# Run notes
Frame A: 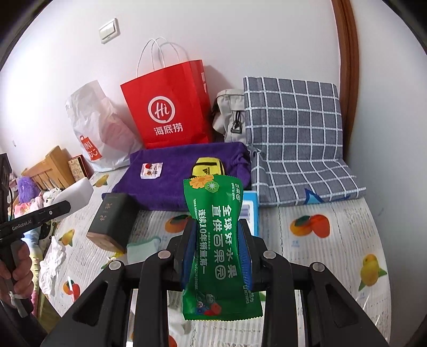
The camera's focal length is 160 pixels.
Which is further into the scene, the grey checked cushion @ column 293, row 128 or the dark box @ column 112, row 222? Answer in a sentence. The farther one is the grey checked cushion.
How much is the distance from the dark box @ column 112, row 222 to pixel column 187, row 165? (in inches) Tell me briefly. Roughly 10.1 in in a straight line.
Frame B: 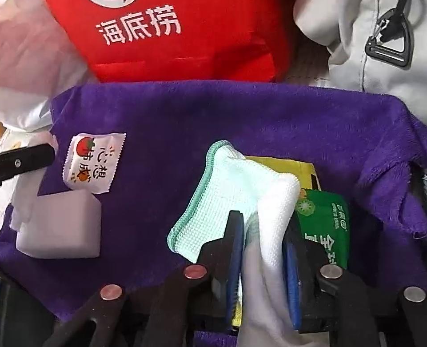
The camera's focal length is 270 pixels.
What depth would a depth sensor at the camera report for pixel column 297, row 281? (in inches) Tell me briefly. 3.1 in or so.
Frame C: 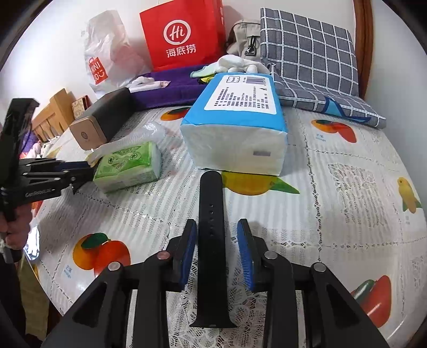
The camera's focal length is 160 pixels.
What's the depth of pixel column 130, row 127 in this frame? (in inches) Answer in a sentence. The depth is 10.1 in.
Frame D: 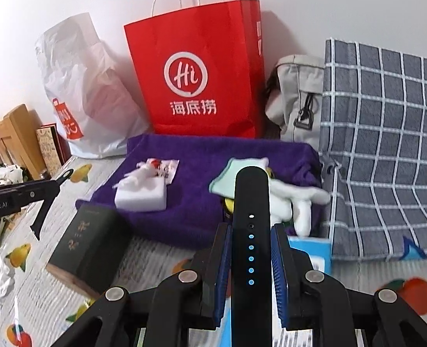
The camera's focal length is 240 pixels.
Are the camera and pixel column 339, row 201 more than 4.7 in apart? Yes.
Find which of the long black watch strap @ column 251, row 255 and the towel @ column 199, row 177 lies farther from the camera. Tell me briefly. The towel.
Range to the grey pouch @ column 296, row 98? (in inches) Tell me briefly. Depth: 14.9 in.
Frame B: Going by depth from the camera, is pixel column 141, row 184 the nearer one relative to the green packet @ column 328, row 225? No.
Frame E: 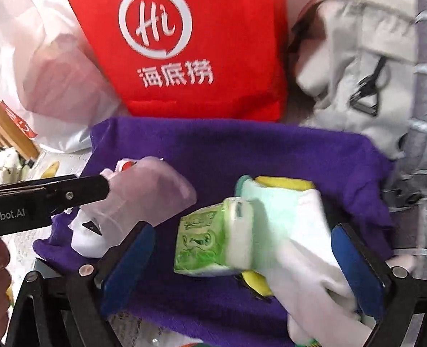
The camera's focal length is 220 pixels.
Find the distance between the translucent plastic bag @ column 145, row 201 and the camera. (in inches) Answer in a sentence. It's about 8.3 in away.
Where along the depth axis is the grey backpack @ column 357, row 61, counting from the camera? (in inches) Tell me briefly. 6.2 in from the camera.
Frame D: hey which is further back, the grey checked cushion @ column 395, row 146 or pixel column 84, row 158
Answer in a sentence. My answer is pixel column 84, row 158.
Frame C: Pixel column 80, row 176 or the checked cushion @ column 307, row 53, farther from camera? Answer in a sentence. The checked cushion @ column 307, row 53 is more distant.
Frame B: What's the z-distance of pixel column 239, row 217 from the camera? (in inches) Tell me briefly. About 4.6 in from the camera.
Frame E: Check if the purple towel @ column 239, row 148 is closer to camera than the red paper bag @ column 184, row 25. No.
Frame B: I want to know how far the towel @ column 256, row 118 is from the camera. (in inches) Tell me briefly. About 8.1 in.
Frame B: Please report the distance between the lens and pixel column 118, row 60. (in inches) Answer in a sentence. That's 10.0 in.
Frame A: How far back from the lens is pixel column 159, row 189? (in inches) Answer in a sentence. I'd estimate 15.7 in.
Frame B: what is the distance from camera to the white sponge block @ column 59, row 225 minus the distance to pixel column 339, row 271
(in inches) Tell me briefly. Roughly 4.4 in.
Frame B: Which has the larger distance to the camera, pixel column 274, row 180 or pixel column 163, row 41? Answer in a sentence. Pixel column 163, row 41 lies farther out.
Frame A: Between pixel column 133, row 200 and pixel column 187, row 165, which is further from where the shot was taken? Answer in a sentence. Pixel column 187, row 165 is the more distant one.
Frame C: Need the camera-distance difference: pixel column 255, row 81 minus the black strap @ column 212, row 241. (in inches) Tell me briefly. 2.4 in farther.
